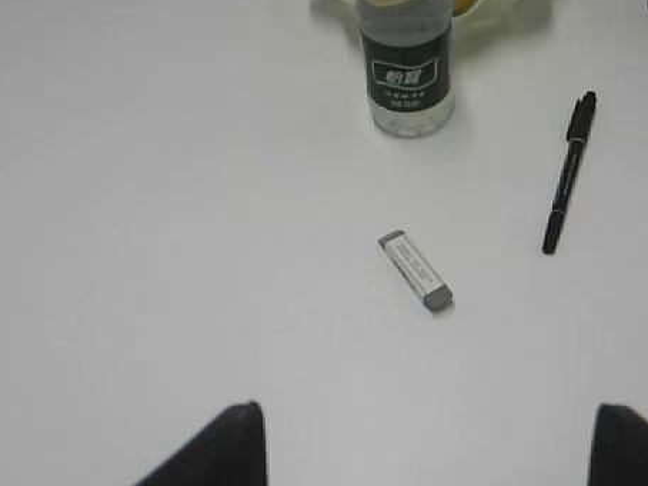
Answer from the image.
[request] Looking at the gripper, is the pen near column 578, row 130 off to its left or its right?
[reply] Right
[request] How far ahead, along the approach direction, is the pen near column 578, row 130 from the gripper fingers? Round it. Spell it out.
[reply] Thirty-seven centimetres
